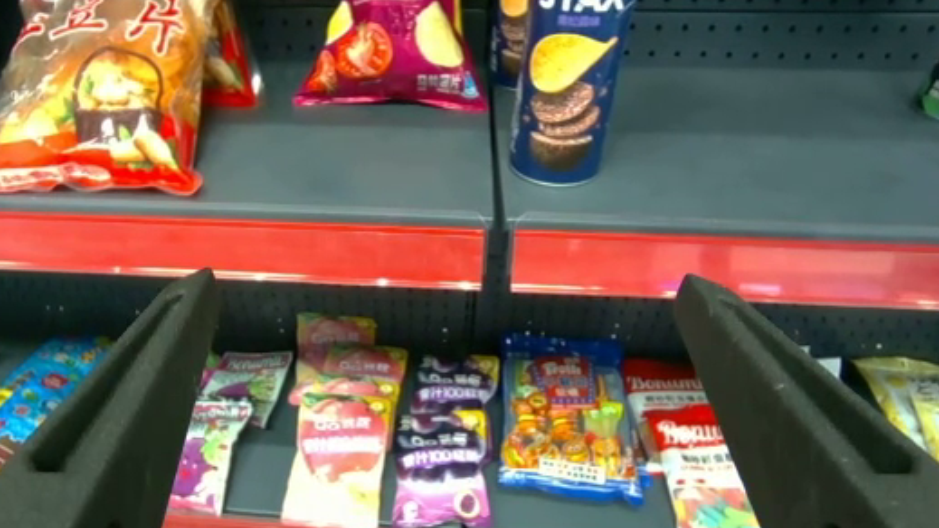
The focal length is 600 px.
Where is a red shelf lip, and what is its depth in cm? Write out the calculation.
Position in the image: (288, 252)
Endpoints: (155, 276), (156, 218)
Apparent size = sqrt((156 - 155)^2 + (276 - 218)^2) = 58 px
True size: about 4.0 cm
Distance from the camera = focal length * true size / apparent size = 600 * 4.0 / 58 = 41.4 cm
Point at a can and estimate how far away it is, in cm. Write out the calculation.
Position in the image: (554, 154)
Endpoints: (520, 74), (613, 87)
Apparent size = sqrt((613 - 520)^2 + (87 - 74)^2) = 94 px
True size: about 6.0 cm
Distance from the camera = focal length * true size / apparent size = 600 * 6.0 / 94 = 38.3 cm
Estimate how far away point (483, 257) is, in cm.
39.2
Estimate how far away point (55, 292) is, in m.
0.87
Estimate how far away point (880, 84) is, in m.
0.56
